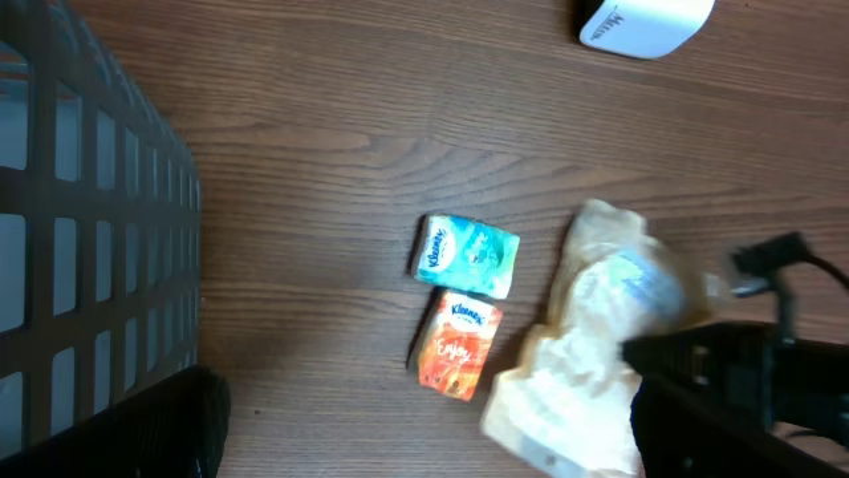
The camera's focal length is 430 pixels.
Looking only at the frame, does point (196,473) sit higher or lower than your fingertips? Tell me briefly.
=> In the frame, point (196,473) appears lower than the fingertips.
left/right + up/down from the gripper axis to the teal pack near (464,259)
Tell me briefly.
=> You'd move 0.029 m right and 0.085 m down.
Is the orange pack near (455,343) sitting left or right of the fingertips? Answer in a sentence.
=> In the photo, the orange pack near (455,343) is found to the right of the gripper.
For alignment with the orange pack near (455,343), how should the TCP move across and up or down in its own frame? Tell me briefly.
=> It's 0.022 m right and 0.143 m down.
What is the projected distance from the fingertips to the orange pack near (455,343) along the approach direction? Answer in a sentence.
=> The fingertips would draw even with the orange pack near (455,343) after a forward move of 0.190 m.
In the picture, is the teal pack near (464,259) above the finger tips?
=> Yes.
